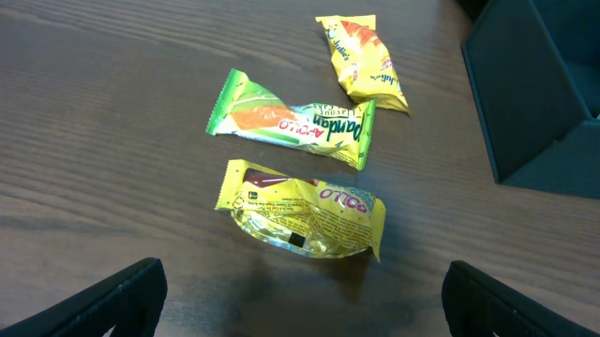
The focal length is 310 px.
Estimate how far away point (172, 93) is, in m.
0.26
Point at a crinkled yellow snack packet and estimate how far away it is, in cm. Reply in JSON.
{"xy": [317, 218], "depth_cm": 18.4}
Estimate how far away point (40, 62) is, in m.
0.26
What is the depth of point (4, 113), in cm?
23.0
